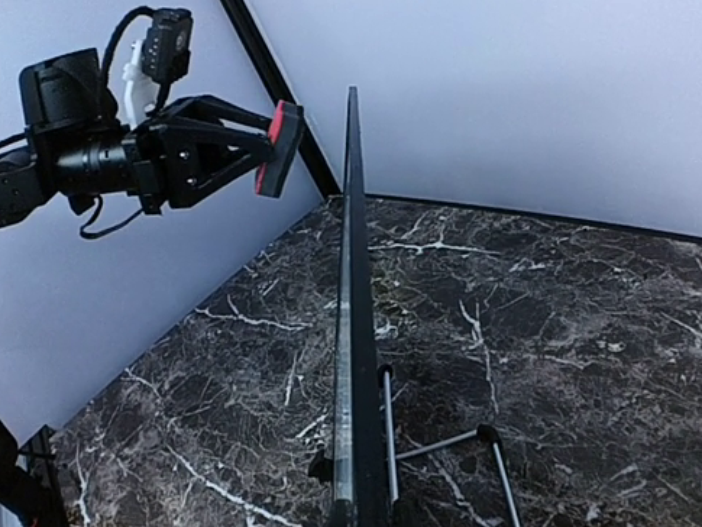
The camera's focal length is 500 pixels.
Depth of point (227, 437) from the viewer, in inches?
~21.1 inches

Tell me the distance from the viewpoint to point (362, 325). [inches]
~5.0 inches

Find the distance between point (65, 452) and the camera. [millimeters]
~648 millimeters

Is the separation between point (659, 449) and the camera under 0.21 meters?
No

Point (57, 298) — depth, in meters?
~0.731 meters

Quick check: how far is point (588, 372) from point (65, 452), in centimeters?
~72.8 centimeters

